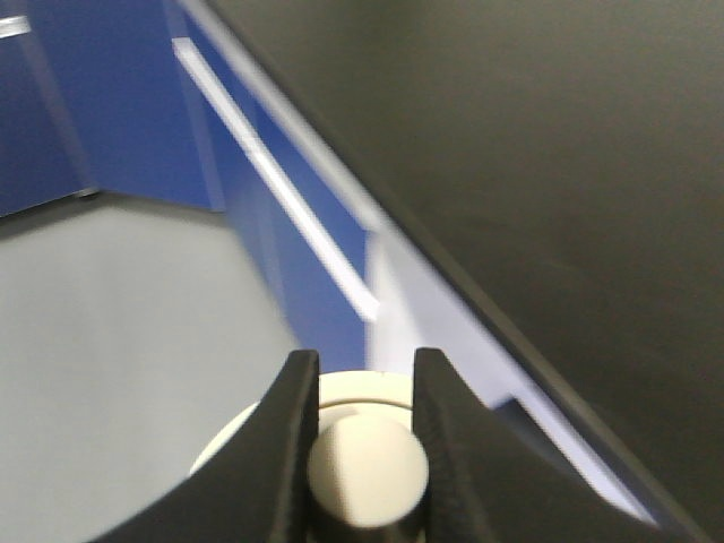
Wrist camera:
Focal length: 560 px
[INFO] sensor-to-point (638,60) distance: 59cm
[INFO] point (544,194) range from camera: 44cm
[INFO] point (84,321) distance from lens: 135cm
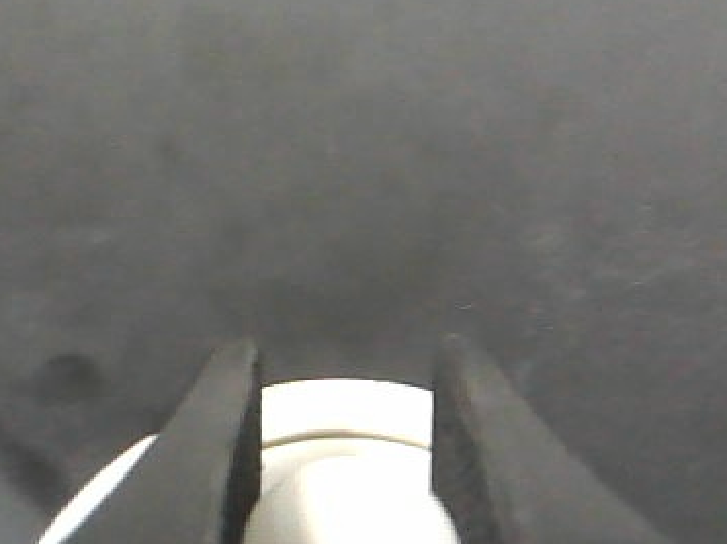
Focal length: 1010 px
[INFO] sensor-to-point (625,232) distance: 36cm
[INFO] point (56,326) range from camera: 33cm
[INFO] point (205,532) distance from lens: 8cm
